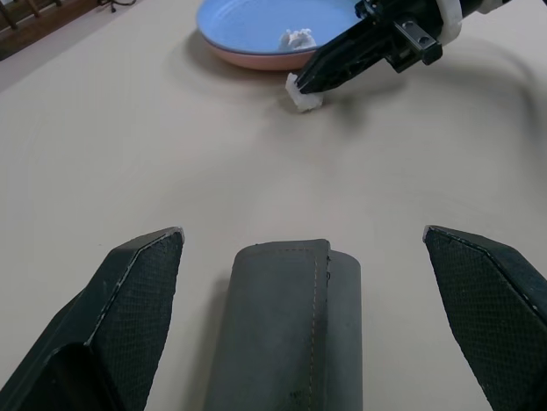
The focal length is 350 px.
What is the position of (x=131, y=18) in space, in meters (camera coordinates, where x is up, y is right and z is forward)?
(0.257, -0.195, 0.471)

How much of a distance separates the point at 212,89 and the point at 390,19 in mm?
162

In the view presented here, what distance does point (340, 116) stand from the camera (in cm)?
27.2

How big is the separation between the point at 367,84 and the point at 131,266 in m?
0.27

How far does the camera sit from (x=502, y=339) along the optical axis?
68 millimetres

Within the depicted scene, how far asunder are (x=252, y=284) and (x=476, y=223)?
132 millimetres

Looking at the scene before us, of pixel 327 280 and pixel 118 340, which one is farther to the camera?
pixel 327 280

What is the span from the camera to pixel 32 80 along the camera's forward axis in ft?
1.27

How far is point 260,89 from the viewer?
310 mm

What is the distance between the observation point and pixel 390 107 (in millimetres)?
271

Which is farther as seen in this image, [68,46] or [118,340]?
[68,46]

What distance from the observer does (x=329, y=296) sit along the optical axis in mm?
145

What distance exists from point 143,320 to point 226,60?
299 millimetres

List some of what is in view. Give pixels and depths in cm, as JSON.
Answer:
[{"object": "grey case", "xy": [290, 330], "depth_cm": 13.5}, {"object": "plates", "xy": [255, 32], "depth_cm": 36.8}, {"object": "white wad", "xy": [305, 97], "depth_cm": 27.5}]

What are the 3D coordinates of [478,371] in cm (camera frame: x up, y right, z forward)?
(-3.7, 4.6, 7.6)

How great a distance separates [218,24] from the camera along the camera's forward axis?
379mm

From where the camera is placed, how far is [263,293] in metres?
0.15

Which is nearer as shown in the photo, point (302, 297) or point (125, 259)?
point (125, 259)
